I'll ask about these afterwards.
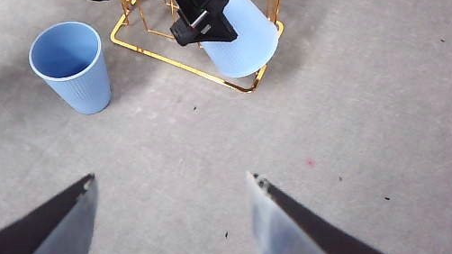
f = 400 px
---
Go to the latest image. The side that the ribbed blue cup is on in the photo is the left.
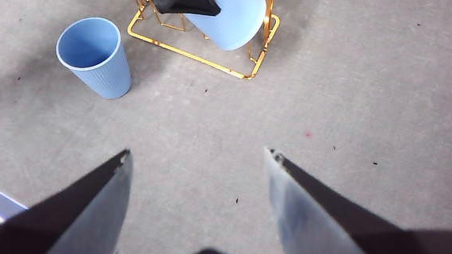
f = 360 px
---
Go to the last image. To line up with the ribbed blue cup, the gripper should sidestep left.
